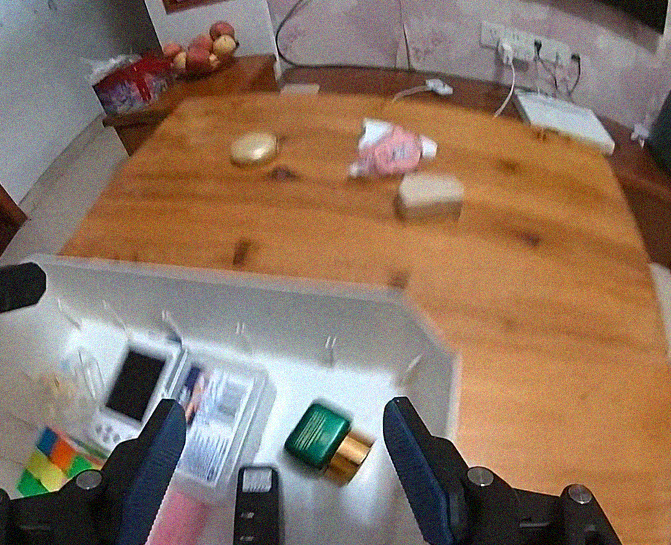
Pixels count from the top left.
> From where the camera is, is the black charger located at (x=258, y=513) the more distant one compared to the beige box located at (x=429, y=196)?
Nope.
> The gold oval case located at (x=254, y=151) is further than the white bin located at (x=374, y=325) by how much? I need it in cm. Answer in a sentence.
The additional distance from the camera to the gold oval case located at (x=254, y=151), beyond the white bin located at (x=374, y=325), is 18.4cm.
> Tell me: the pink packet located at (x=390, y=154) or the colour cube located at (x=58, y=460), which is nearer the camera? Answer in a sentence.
From the camera's viewpoint, the closer of the pink packet located at (x=390, y=154) and the colour cube located at (x=58, y=460) is the colour cube.
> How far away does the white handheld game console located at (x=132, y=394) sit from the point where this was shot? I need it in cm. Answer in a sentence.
The depth of the white handheld game console located at (x=132, y=394) is 21.0cm.
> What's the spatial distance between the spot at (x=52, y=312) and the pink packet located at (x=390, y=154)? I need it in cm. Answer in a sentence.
The 3D distance between the spot at (x=52, y=312) and the pink packet located at (x=390, y=154) comes to 34.6cm.
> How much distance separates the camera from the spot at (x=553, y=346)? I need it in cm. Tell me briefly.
From the lens, the spot at (x=553, y=346) is about 24.9cm away.
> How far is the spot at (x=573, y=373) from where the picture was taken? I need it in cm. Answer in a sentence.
The range from the camera to the spot at (x=573, y=373) is 23.4cm.
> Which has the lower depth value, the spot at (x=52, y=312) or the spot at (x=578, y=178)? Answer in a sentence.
Between the spot at (x=52, y=312) and the spot at (x=578, y=178), the one closer to the camera is the spot at (x=52, y=312).
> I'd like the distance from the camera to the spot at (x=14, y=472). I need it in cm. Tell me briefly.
The camera is separated from the spot at (x=14, y=472) by 18.2cm.
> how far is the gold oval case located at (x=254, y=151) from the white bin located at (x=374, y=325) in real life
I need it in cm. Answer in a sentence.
A straight line from the white bin located at (x=374, y=325) to the gold oval case located at (x=254, y=151) would be 26.9cm long.
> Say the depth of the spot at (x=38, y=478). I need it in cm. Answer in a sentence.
The spot at (x=38, y=478) has a depth from the camera of 14.4cm.
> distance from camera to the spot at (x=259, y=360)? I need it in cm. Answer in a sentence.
The camera sees the spot at (x=259, y=360) at a depth of 25.0cm.
